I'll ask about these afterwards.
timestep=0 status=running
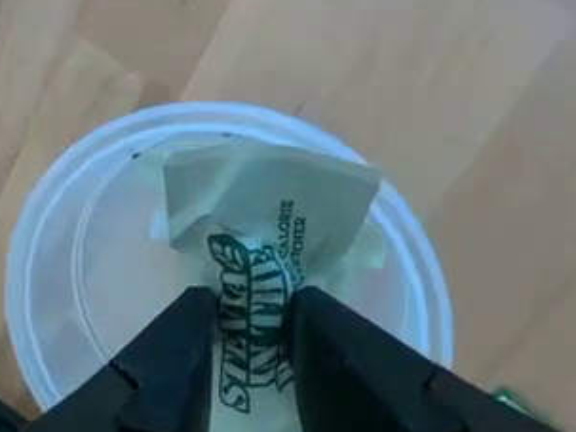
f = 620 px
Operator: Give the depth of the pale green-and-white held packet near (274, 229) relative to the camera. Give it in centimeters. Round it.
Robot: About 10 cm
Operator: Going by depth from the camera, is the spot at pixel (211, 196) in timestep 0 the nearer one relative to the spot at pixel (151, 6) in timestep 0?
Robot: Yes
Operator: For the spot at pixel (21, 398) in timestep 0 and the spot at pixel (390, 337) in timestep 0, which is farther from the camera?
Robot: The spot at pixel (21, 398) in timestep 0
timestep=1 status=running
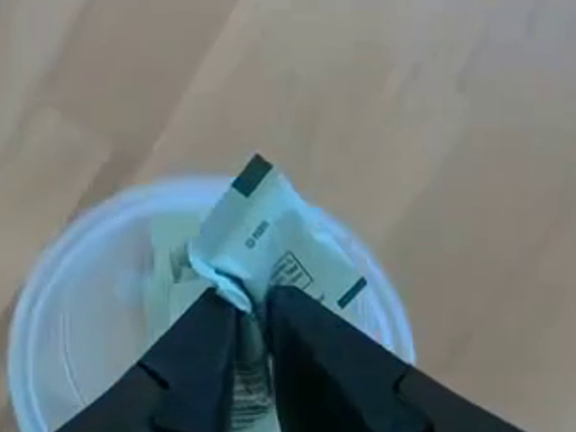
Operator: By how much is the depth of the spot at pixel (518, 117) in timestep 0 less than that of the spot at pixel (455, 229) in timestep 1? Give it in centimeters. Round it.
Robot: 4 cm
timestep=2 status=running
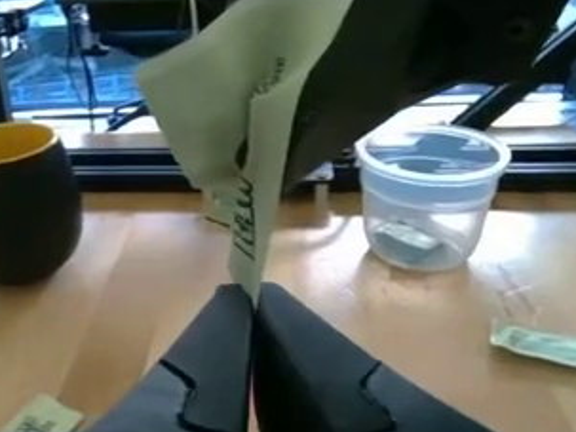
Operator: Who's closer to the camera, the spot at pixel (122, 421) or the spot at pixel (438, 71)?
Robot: The spot at pixel (122, 421)
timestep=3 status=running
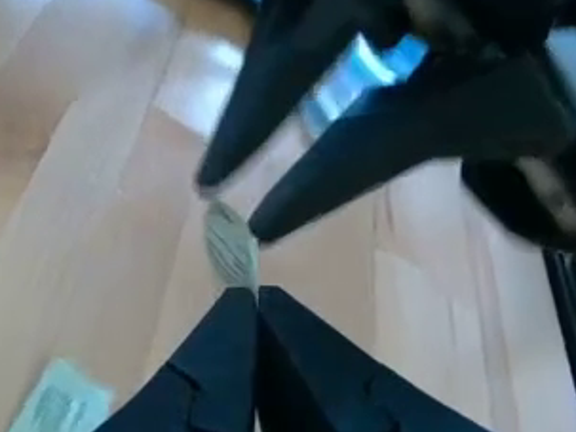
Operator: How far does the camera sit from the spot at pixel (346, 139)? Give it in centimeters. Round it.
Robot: About 17 cm
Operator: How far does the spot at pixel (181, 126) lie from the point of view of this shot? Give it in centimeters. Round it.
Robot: About 41 cm
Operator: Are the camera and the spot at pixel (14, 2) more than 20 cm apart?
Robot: Yes
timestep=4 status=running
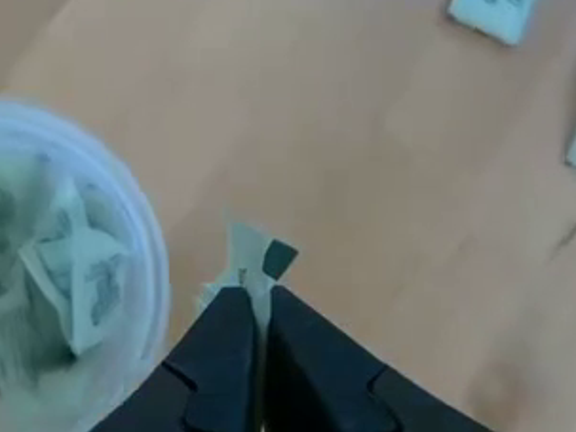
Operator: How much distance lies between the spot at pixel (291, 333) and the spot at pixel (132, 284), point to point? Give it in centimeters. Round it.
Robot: About 11 cm
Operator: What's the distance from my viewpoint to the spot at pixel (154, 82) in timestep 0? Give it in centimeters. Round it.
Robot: About 21 cm
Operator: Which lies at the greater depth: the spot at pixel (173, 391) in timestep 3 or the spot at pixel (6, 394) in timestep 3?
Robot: The spot at pixel (6, 394) in timestep 3
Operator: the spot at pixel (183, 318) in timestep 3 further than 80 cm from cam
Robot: No
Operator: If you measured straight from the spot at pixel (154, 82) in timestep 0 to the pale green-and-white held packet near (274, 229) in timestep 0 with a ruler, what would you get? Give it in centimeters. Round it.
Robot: About 13 cm
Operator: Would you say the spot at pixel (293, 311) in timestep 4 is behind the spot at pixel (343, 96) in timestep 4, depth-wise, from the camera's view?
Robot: No
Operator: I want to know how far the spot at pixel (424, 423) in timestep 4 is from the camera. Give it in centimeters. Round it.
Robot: About 6 cm
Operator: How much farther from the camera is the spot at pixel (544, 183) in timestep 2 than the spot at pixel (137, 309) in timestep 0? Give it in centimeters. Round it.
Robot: 38 cm
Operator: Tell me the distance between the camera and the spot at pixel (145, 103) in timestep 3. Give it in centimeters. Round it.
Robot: About 41 cm
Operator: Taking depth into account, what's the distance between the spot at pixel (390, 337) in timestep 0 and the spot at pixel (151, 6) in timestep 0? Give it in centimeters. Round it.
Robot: About 16 cm
